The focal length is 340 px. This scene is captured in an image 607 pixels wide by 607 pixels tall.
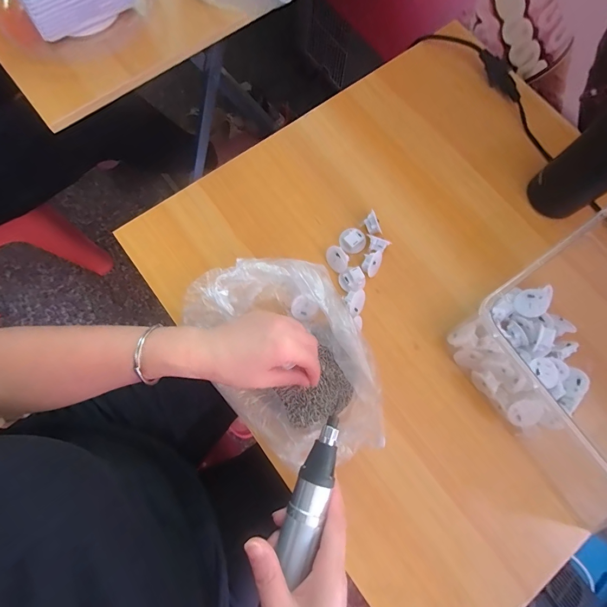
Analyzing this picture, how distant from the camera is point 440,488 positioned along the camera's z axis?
14.81 inches

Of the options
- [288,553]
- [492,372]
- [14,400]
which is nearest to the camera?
[288,553]

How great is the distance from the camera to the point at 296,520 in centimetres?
27.1

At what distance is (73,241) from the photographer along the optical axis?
811 mm

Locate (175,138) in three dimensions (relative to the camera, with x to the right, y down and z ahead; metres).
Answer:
(-0.302, -0.390, 0.802)

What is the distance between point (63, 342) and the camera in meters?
0.30

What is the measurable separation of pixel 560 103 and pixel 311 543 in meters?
0.68

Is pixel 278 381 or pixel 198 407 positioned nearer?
pixel 278 381

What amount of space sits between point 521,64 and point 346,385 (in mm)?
578

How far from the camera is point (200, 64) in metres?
0.66

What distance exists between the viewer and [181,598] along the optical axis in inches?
9.06

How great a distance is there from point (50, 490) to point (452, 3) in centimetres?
83.1

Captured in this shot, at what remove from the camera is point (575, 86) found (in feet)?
1.64

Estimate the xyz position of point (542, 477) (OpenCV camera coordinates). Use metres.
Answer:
(0.265, 0.193, 0.376)

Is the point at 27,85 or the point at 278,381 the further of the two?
the point at 27,85

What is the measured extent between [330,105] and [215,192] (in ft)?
0.71

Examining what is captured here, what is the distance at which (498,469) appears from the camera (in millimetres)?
378

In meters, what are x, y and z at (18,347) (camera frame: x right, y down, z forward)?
(-0.251, 0.039, 0.299)

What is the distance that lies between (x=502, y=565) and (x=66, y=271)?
3.688ft

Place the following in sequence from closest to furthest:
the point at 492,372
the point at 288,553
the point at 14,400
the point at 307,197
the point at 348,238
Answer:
the point at 288,553 → the point at 14,400 → the point at 492,372 → the point at 348,238 → the point at 307,197

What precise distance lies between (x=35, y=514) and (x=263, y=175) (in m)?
0.40

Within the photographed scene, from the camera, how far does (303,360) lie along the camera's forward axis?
1.021 ft

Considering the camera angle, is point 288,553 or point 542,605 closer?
point 288,553
